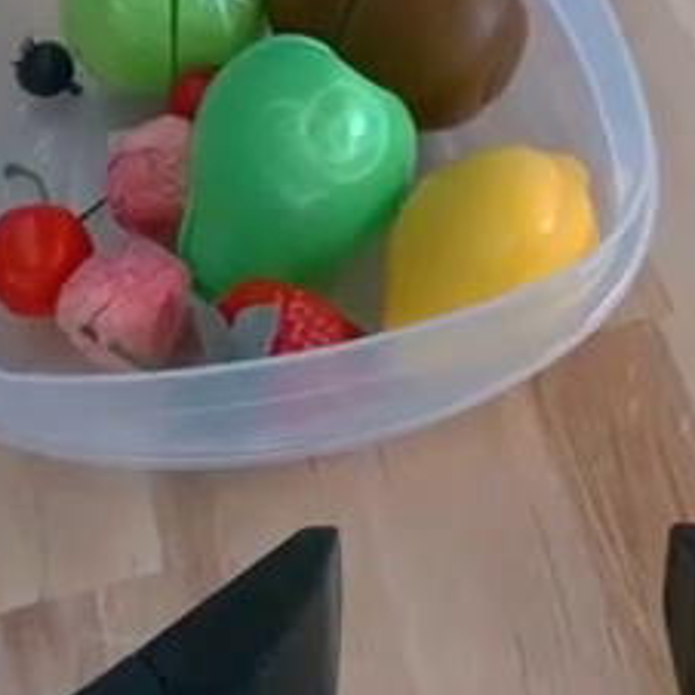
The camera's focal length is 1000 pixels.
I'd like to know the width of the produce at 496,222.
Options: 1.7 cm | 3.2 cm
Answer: 3.2 cm
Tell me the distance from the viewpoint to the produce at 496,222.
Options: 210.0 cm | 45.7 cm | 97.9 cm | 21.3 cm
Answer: 21.3 cm
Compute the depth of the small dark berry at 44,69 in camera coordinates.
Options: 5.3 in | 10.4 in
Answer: 10.4 in
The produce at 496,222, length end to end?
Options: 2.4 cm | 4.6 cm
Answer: 4.6 cm
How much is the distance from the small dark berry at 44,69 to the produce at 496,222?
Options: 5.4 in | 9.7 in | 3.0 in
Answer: 5.4 in
